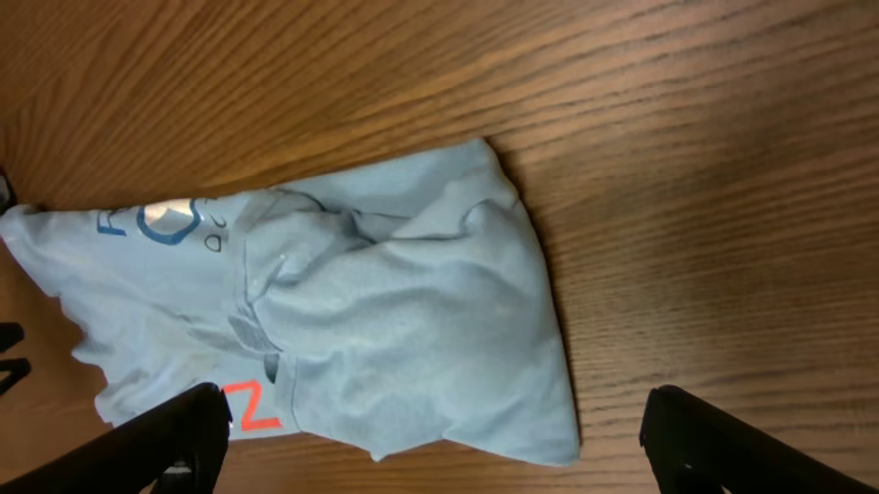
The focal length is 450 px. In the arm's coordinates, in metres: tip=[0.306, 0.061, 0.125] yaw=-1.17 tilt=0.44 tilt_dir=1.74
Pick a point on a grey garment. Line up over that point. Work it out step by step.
Grey garment: at (339, 288)
Going straight down, the gripper lands at: (554, 236)
Offset right in the picture ≈ -0.101 m
Offset up in the picture ≈ -0.032 m
Picture right, in the arm's axes = (cos(yaw), sin(yaw)) = (cos(-1.17), sin(-1.17)) = (0.390, -0.921)
Picture up, in the arm's axes = (-sin(yaw), cos(yaw)) = (0.921, 0.390)
Move = offset right × picture right + offset up × picture up = -0.101 × (0.390, -0.921) + (-0.032) × (0.921, 0.390) = (-0.069, 0.081) m
New position = tip + move = (0.306, 0.061) + (-0.069, 0.081) = (0.237, 0.142) m
Distance to move = √((-0.069)² + 0.081²) = 0.106 m
Lined up already (within 0.02 m)? 0.106 ≥ 0.02, so no
